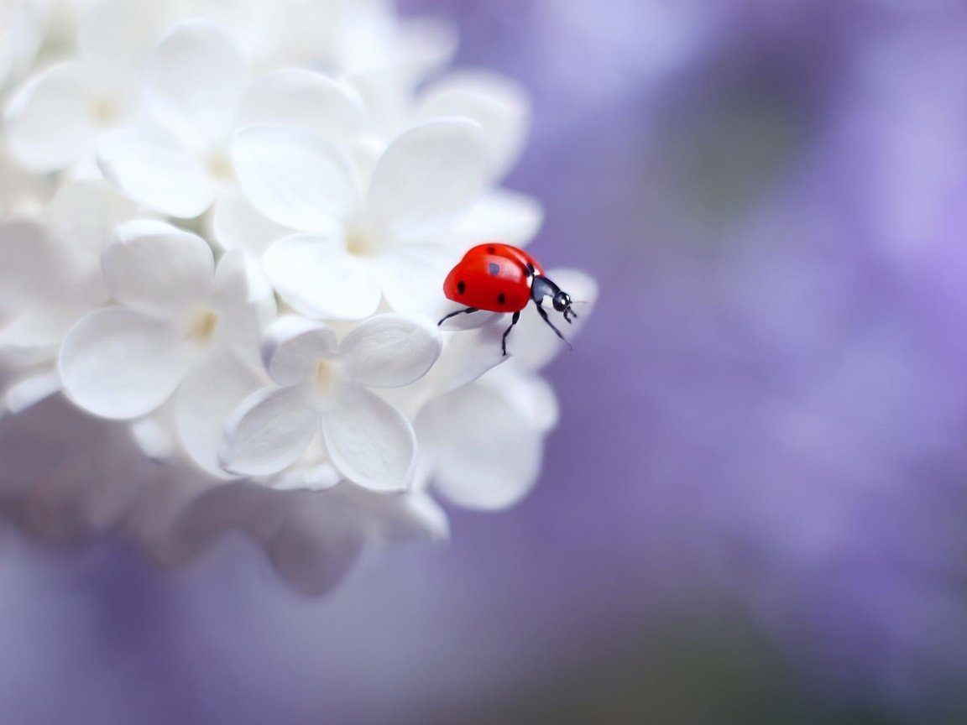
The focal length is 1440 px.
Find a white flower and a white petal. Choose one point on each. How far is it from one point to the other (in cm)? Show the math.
White flower: pixel (362, 215), depth ≈ 8.4 cm
White petal: pixel (122, 362), depth ≈ 8.1 cm
Offset in the image plane ≈ 1.6 cm
Depth offset = 8.4 - 8.1 = 0.3 cm
Distance = √(offset in the image plane² + depth offset²) = √(1.6² + 0.3²) = 1.6 cm
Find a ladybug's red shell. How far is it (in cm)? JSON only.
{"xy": [492, 279], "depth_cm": 8.0}
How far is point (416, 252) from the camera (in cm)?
8.4
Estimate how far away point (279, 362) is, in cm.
7.7
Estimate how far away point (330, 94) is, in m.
0.08
